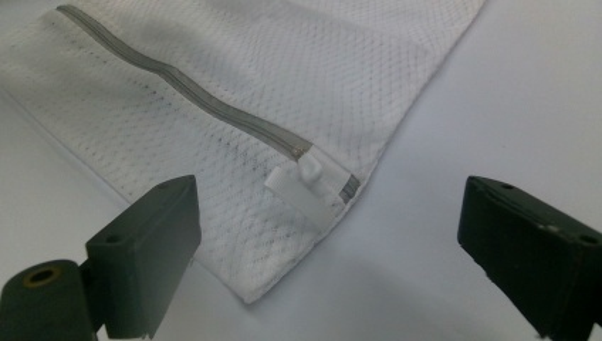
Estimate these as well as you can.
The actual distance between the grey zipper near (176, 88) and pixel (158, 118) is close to 3 centimeters.
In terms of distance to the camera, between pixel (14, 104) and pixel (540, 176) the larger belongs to pixel (14, 104).
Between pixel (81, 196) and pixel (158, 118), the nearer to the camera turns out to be pixel (81, 196).
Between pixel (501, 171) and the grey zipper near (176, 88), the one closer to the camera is pixel (501, 171).
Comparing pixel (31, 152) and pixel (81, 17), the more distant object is pixel (81, 17).
